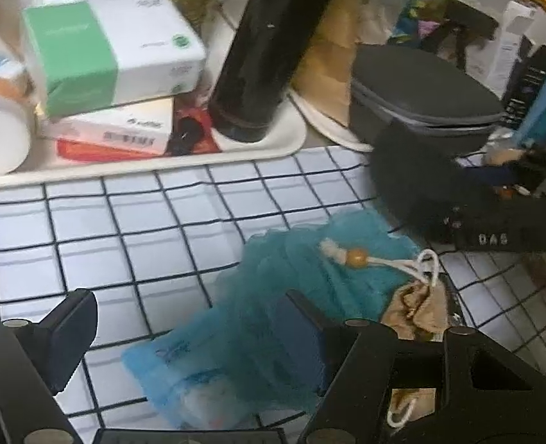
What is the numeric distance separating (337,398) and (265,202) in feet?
1.109

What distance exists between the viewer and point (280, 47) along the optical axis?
38.2 centimetres

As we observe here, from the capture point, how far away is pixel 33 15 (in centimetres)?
31.2

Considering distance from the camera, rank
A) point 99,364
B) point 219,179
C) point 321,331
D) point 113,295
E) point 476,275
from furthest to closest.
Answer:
point 476,275
point 219,179
point 113,295
point 99,364
point 321,331

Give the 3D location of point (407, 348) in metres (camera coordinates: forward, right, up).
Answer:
(0.101, 0.031, -0.028)

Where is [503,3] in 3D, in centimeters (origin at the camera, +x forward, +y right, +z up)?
(56.3, 33.8, 29.3)

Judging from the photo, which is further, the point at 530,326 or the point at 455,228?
the point at 530,326

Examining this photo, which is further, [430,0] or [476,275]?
[430,0]

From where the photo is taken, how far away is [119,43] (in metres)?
0.329

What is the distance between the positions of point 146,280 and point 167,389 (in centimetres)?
8.4

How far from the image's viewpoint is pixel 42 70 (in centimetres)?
29.4

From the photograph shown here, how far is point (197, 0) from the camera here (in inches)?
17.81

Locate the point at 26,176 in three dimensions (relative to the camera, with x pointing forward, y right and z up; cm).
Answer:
(31.4, -18.0, 3.2)

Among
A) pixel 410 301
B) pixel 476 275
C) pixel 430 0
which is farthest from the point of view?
pixel 430 0

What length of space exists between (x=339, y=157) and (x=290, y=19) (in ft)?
0.558

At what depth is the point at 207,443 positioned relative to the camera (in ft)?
0.204

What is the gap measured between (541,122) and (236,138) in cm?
50.6

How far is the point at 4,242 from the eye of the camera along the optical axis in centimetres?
28.7

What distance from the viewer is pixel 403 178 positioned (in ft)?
1.254

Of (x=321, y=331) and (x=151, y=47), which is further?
(x=151, y=47)

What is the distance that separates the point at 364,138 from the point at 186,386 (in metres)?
0.329

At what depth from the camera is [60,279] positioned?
0.290 metres

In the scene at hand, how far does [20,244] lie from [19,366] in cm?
25.2
